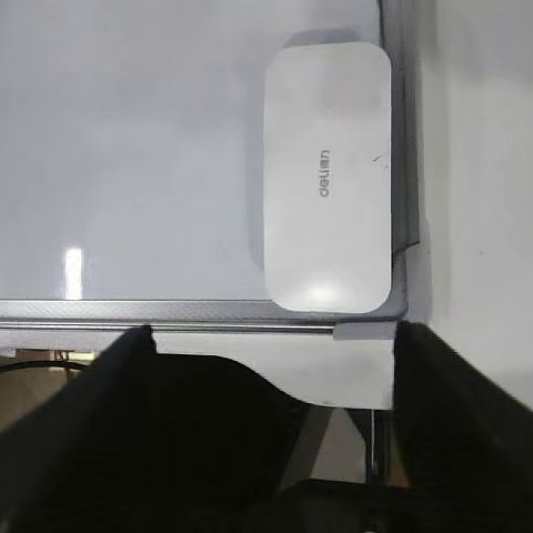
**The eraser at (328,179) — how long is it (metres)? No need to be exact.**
I'd guess 0.13 metres.

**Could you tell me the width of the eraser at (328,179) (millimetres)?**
59 millimetres or so.

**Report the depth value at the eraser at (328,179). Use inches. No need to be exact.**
Its depth is about 10 inches.

